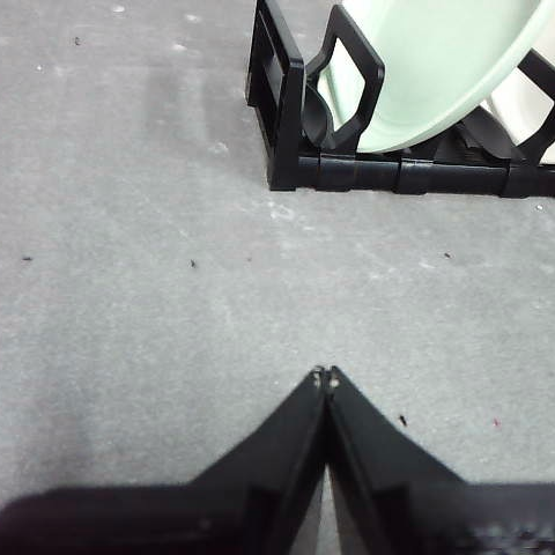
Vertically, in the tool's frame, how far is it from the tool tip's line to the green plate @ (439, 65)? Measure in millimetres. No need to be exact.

up: 81 mm

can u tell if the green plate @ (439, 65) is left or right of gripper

right

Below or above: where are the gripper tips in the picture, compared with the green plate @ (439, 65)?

below

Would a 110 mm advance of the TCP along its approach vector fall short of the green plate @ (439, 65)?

yes

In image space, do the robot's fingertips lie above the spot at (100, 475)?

yes

